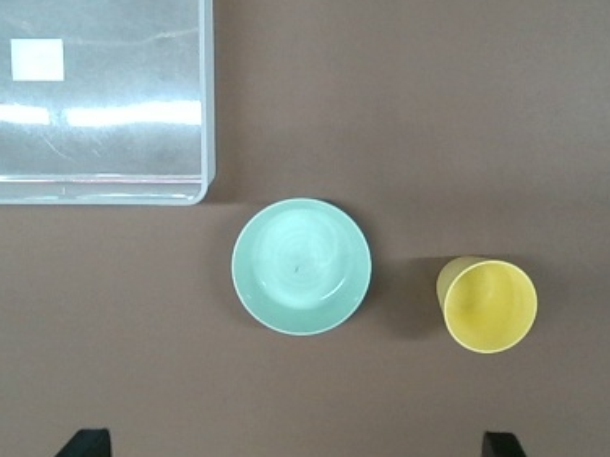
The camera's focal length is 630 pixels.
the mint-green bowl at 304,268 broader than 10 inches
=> Nope.
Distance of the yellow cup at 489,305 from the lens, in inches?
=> About 22.5 inches from the camera.
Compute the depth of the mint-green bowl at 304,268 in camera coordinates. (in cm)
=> Somewhere near 58.2 centimeters.
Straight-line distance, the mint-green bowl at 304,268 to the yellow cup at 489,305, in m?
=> Close to 0.172 meters.
